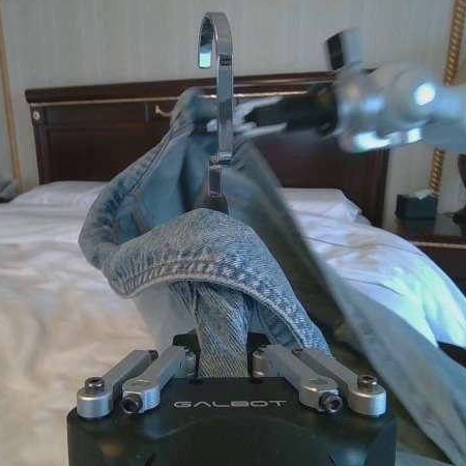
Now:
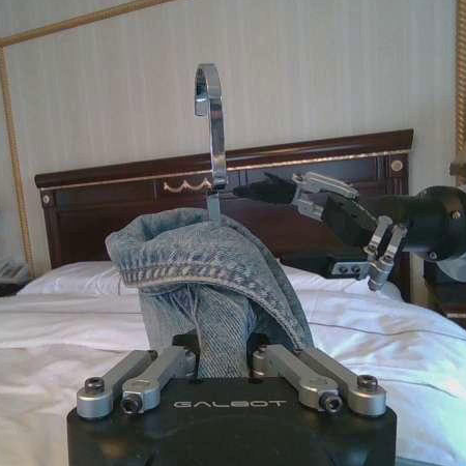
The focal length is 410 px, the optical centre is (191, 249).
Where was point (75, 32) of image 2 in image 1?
out of view
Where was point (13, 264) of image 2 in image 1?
[2, 179]
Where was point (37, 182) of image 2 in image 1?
[27, 97]
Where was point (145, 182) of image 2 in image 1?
[137, 104]
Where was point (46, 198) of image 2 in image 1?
[36, 114]
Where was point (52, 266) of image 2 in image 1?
[40, 182]
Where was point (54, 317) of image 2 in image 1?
[45, 219]
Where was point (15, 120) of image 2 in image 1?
[4, 29]
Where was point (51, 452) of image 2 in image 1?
[46, 311]
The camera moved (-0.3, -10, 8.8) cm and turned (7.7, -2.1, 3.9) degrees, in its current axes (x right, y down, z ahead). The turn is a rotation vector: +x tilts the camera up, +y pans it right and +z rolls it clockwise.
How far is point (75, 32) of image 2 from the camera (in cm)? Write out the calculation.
Same point in image 1: out of view, so can't triangulate
Depth by eye ≈ 220.3 cm
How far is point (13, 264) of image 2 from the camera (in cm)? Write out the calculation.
Same point in image 1: (2, 179)
Lens distortion: small
Without the rotation = (2, 179) rotated by (-7.7, 2.1, -3.9) degrees = (20, 247)
Disparity in y = 247 - 264 = -17 px
Pixels from centre = 247 - 249 = -2 px
Depth = (focal length * move down - pixels from centre * move ahead) / disparity = (410 * (-10) - (-2) * 8.8) / (-17) = (-4100 - (-17.6)) / (-17) = -4082.4 / (-17) = 240.1 cm
